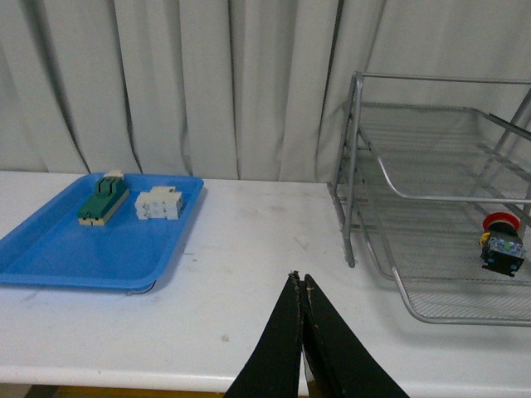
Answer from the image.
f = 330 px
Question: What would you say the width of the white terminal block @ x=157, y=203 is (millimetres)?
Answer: 83 millimetres

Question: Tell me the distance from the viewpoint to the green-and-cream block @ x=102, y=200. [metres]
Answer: 0.609 metres

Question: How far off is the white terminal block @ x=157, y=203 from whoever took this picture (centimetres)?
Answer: 59.8 centimetres

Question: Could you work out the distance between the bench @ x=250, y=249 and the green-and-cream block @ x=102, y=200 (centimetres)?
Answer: 29.6 centimetres

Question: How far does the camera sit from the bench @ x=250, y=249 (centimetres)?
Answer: 54.1 centimetres

